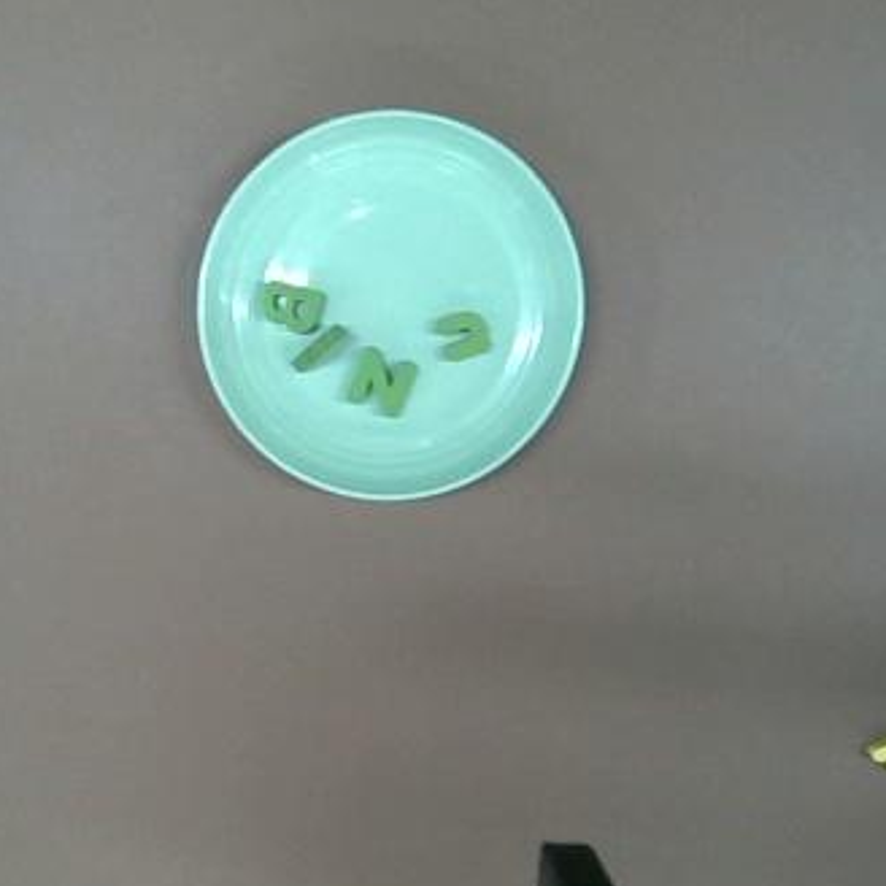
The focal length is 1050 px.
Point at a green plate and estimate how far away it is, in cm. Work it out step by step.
Position in the image: (390, 303)
Opposite edges: (390, 112), (390, 498)
Apparent size = 498 - 112 = 386 px
Real size ≈ 19.9 cm
Distance = focal length * real size / apparent size = 1050 * 19.9 / 386 = 54.1 cm
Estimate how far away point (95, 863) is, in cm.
63.3
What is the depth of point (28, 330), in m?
0.580
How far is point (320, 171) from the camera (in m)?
0.546
